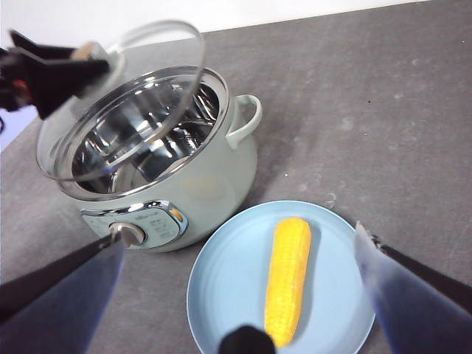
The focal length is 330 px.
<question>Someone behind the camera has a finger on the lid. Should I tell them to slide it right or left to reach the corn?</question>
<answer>right</answer>
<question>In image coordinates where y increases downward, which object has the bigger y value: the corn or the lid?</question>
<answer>the corn</answer>
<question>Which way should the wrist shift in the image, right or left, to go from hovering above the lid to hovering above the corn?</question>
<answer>right</answer>
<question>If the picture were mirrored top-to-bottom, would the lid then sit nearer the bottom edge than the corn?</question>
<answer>yes</answer>
